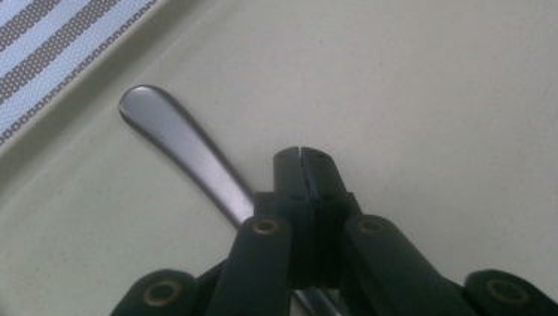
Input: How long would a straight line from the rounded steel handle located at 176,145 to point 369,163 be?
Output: 7.1 cm.
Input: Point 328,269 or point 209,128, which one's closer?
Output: Point 328,269.
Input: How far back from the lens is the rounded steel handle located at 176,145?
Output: 11.9 cm.
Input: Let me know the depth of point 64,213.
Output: 11.5 cm.
